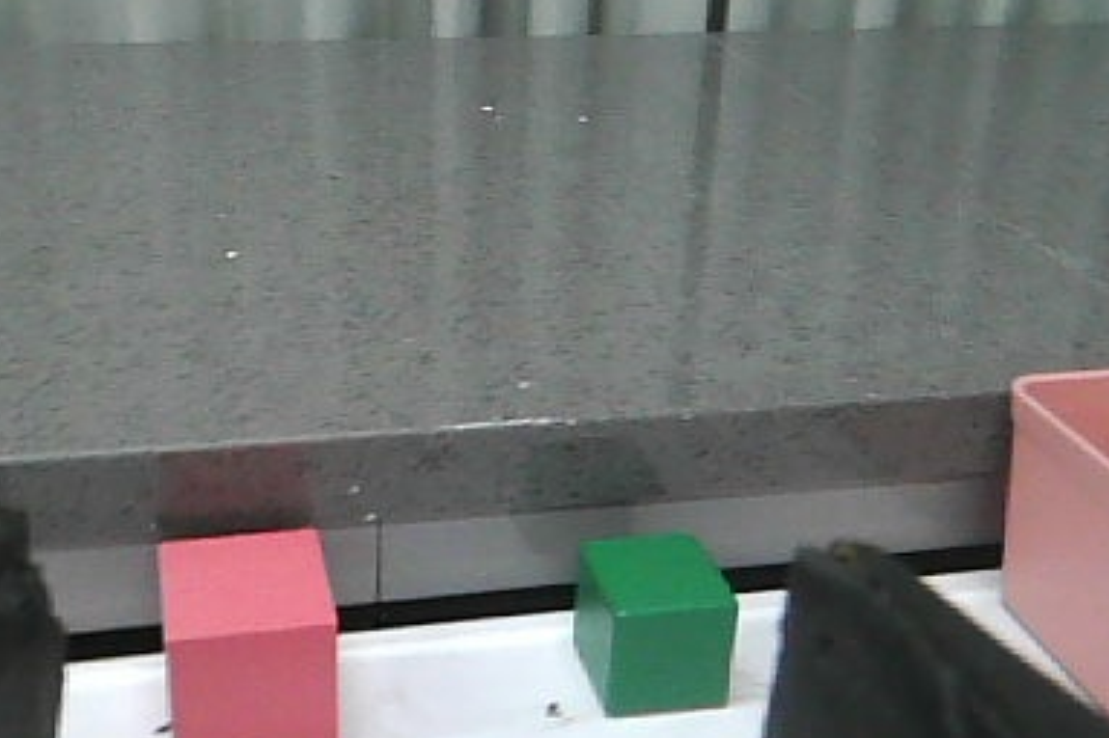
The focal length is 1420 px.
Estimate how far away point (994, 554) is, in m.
0.632
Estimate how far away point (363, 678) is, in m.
0.552
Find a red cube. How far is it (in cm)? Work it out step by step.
Position in the image: (250, 609)
Opposite edges: (168, 657), (333, 643)
Span in the image = √((333 - 168)² + (657 - 643)²) = 166 px
Real span ≈ 5.5 cm
Distance = focal length · real span / span in the image = 1420 · 5.5 / 166 = 47.0 cm
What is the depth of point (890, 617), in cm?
9.4
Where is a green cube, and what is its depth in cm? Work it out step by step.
Position in the image: (655, 606)
Opposite edges: (650, 535), (661, 711)
Span in the image = √((661 - 650)² + (711 - 535)²) = 176 px
Real span ≈ 6.5 cm
Distance = focal length · real span / span in the image = 1420 · 6.5 / 176 = 52.4 cm
